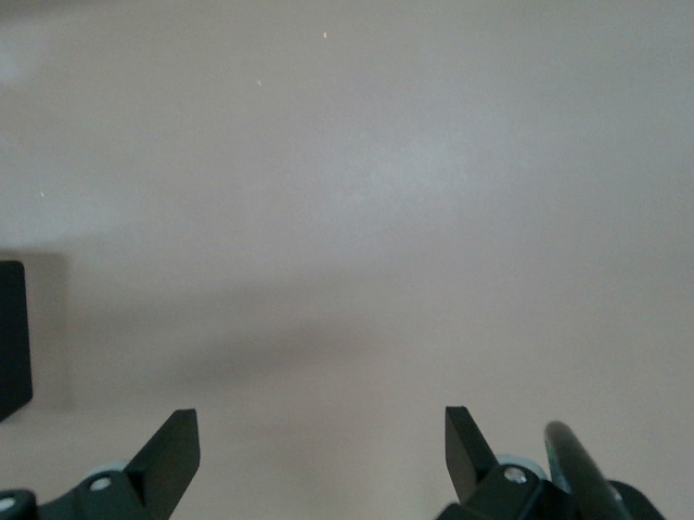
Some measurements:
Q: How far back from the lens is the spot at (338, 356) in centimetres? Roughly is fine. Leave out the unit.
A: 64
Q: Could you work out the distance between the spot at (573, 475) and the spot at (145, 135) in centimetres? Roughly is fine. Leave out the unit.
A: 66
Q: How much distance lies between the spot at (338, 356) and the spot at (40, 481), point to point in centimetres? Roughly is fine. Leave out the unit.
A: 53
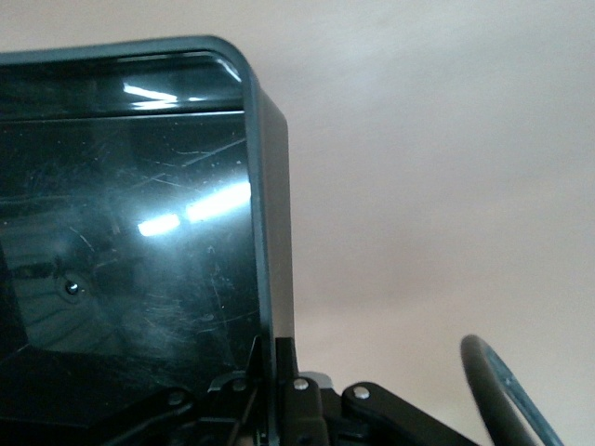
Q: How far back from the lens is the spot at (186, 317) in centimetres? Roughly is fine. Leave out the unit.
A: 24
Q: Could you work out the distance between the spot at (462, 39) and the spot at (207, 429) in centimetres? Roughly is fine. Leave out the unit.
A: 38
Q: How much distance lies between the spot at (166, 187) and the spot at (219, 136), point to point in centimetres? Roughly is fine. Leave out the unit.
A: 5
